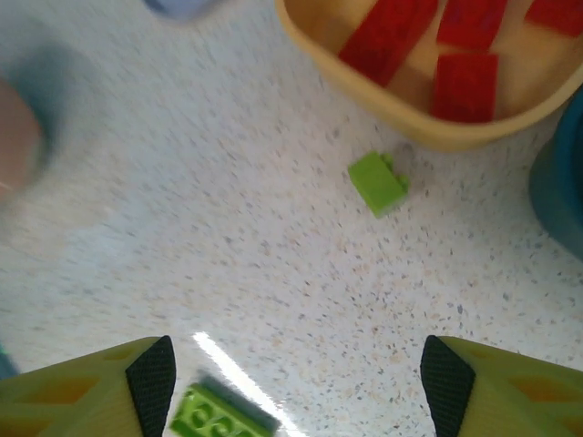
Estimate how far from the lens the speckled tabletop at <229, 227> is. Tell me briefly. The depth of the speckled tabletop at <229, 227> is 10.0 inches.
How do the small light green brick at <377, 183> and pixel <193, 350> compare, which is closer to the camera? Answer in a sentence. Checking the small light green brick at <377, 183> against pixel <193, 350>, the one with less depth is the small light green brick at <377, 183>.
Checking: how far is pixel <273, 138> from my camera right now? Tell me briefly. The camera is separated from pixel <273, 138> by 10.0 inches.
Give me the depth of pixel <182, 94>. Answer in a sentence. In this image, the depth of pixel <182, 94> is roughly 10.8 inches.
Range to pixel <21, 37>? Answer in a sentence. In this image, the depth of pixel <21, 37> is roughly 12.7 inches.
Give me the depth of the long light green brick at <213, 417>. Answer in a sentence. Looking through the camera, the long light green brick at <213, 417> is about 9.0 inches away.
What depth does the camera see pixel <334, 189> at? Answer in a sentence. The estimated depth of pixel <334, 189> from the camera is 9.4 inches.
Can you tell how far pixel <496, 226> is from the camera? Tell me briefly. The z-distance from the camera to pixel <496, 226> is 8.4 inches.
